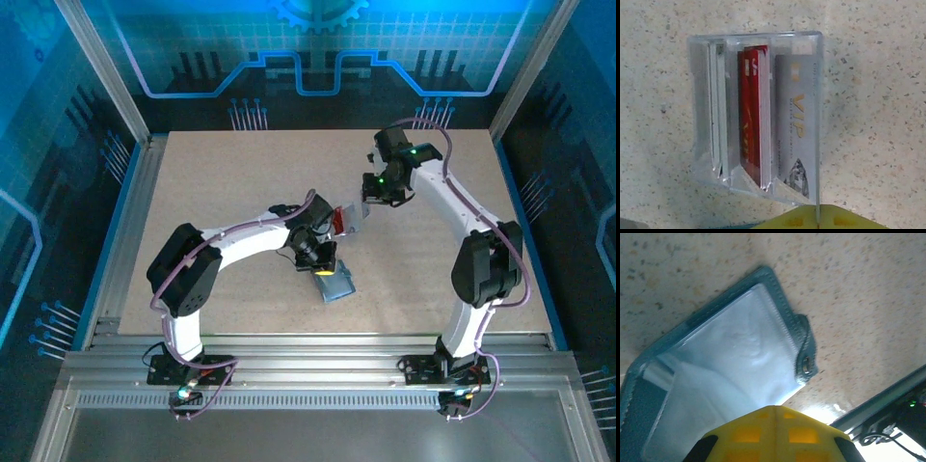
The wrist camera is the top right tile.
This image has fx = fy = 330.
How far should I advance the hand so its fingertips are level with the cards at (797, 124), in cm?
about 10.5 cm
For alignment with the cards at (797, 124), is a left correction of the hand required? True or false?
true
